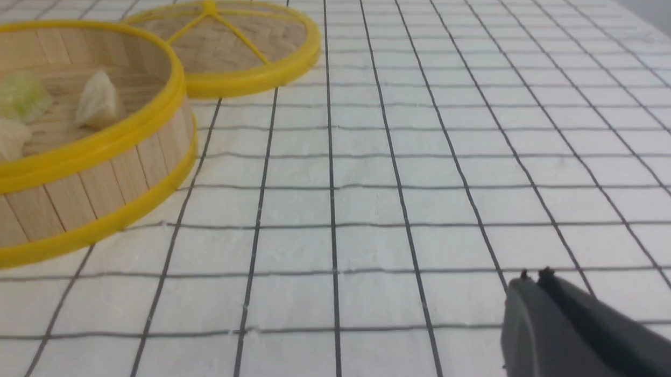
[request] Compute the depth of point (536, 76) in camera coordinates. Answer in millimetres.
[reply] 483 mm
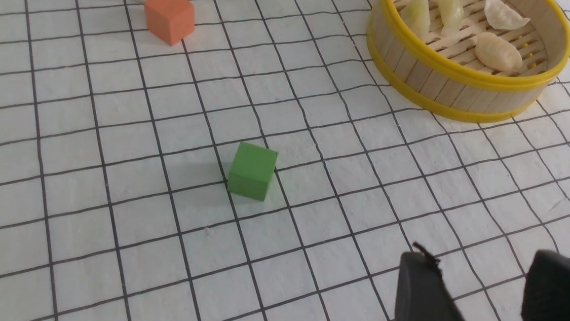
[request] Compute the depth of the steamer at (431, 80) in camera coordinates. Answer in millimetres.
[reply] 464 mm
